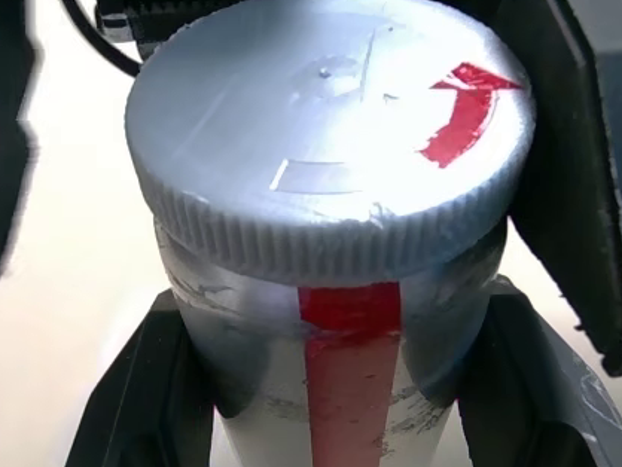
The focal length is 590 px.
**Question:** Find the distance between point [555, 112] and the camera.
**Answer:** 3.1 inches

**Question:** So which is further, point [292, 451] or the silver-grey bottle seen at [348, 368]?
**Answer:** Point [292, 451]

**Question:** What depth would a depth sensor at the camera report for point [481, 127]?
**Answer:** 3.0 inches

**Question:** How far does the camera sit from point [143, 296]?
**Answer:** 13.4 inches

**Question:** What's the distance to point [222, 295] from the camera position?
**Answer:** 3.2 inches

**Question:** What distance is there between the silver-grey bottle seen at [348, 368] and point [143, 296]?
**Answer:** 10.9 inches

